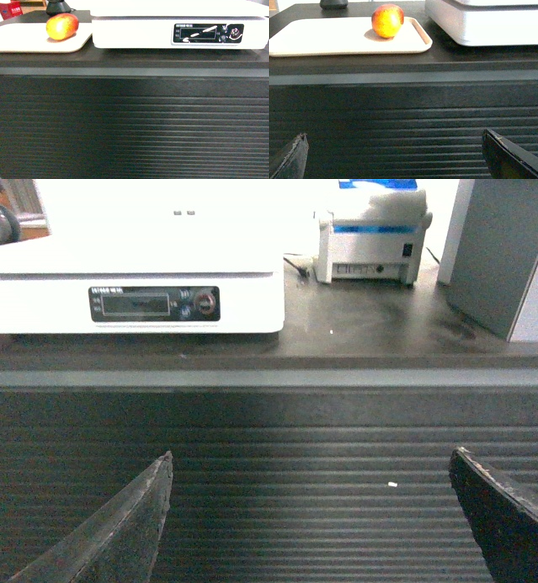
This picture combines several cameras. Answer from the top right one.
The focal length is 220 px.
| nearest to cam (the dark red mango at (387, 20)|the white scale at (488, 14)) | The white scale. |
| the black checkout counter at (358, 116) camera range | 15 in. |
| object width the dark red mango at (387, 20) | 2 in. |
